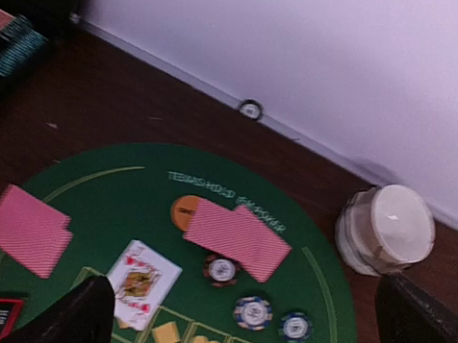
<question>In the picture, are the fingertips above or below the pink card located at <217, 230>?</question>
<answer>below</answer>
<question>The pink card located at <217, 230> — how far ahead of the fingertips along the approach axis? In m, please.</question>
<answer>0.24</answer>
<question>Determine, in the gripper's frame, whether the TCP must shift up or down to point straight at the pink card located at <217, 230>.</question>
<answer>down</answer>
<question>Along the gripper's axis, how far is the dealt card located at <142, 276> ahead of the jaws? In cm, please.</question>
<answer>17</answer>
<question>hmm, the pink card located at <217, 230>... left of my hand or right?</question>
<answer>left</answer>
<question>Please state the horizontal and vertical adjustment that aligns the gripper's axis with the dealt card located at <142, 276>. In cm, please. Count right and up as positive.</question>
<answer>-11, -20</answer>
